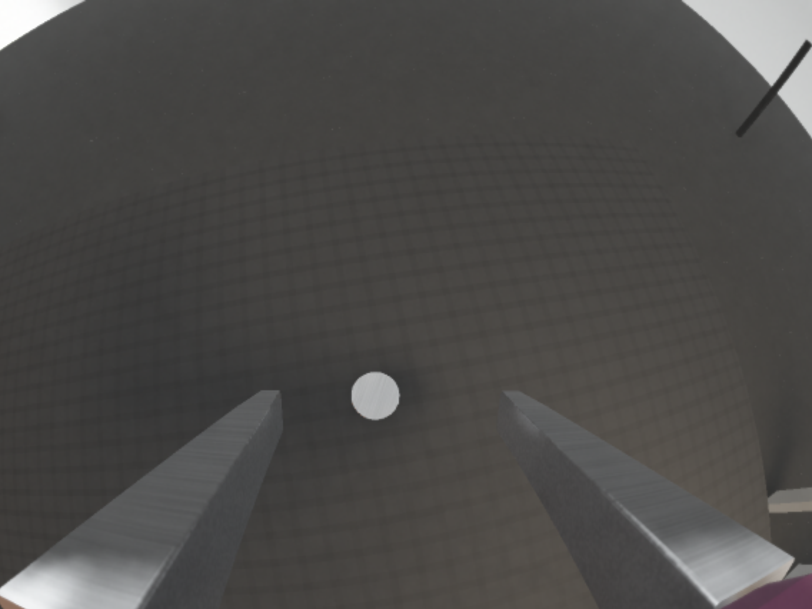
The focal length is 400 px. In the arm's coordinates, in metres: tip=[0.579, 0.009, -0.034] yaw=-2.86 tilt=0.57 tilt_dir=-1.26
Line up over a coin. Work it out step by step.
Coin: at (375, 395)
Spot straight below the gripper: (387, 426)
Offset right in the image ≈ -0.005 m
Offset up in the image ≈ 0.015 m
Image right, in the arm's axes = (cos(yaw), sin(yaw)) = (cos(-2.86), sin(-2.86)) = (-0.961, -0.278)
Image up, in the arm's axes = (-sin(yaw), cos(yaw)) = (0.278, -0.961)
Move = offset right × image right + offset up × image up = -0.005 × (-0.961, -0.278) + 0.015 × (0.278, -0.961) = (0.009, -0.013) m
Target = tip + move = (0.579, 0.009) + (0.009, -0.013) = (0.588, -0.004) m
Distance to move = √(0.009² + (-0.013)²) = 0.016 m
Lined up to begin with (within 0.02 m)? 0.016 < 0.02, so yes
